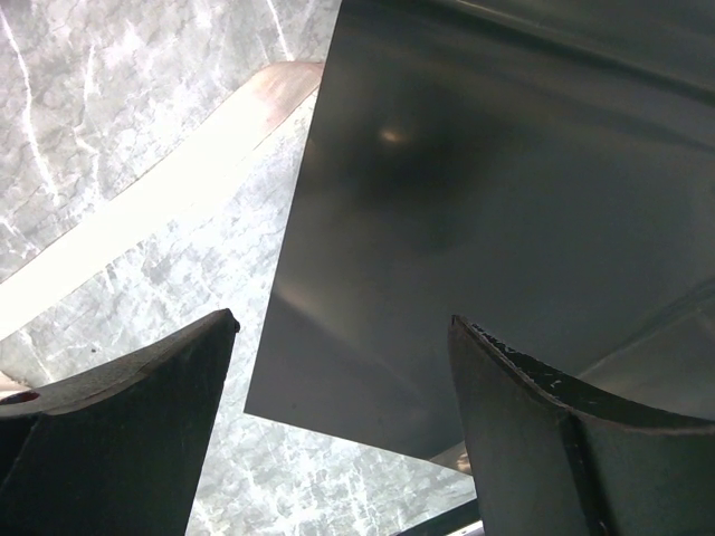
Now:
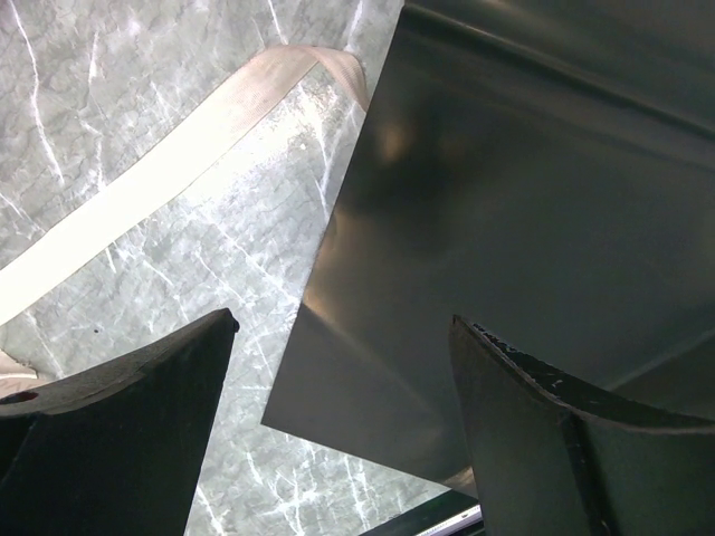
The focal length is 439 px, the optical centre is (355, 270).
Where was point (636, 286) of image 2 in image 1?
[647, 315]
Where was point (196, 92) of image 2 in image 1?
[197, 110]
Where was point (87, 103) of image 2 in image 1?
[83, 120]
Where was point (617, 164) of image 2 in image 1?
[634, 193]
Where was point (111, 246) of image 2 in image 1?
[108, 266]
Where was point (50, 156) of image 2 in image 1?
[44, 174]
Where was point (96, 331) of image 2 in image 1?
[93, 350]
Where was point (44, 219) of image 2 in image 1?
[38, 237]
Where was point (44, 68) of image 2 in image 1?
[37, 83]
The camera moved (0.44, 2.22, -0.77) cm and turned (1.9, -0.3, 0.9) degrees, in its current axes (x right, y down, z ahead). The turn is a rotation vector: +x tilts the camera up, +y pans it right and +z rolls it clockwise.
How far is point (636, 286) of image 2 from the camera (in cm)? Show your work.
Match in image 1: (647, 315)
Lens distortion: small
Corrected for the turn = (647, 315) rotated by (-1.9, 0.3, -0.9) degrees = (652, 325)
Parallax in y = 325 − 286 = 39 px
Pixels from centre = 325 − 270 = 55 px
Depth = (focal length × move down − pixels from centre × move ahead) / parallax = (439 × 2.22 − 55 × (-0.77)) / 39 = (974.58 − (-42.35)) / 39 = 1016.93 / 39 = 26.1 cm
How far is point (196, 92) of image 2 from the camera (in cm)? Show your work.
Match in image 1: (197, 110)
Lens distortion: small
Corrected for the turn = (197, 110) rotated by (-1.9, 0.3, -0.9) degrees = (199, 129)
Parallax in y = 129 − 92 = 37 px
Pixels from centre = 129 − 270 = -141 px
Depth = (focal length × move down − pixels from centre × move ahead) / parallax = (439 × 2.22 − (-141) × (-0.77)) / 37 = (974.58 − 108.57) / 37 = 866.01 / 37 = 23.4 cm
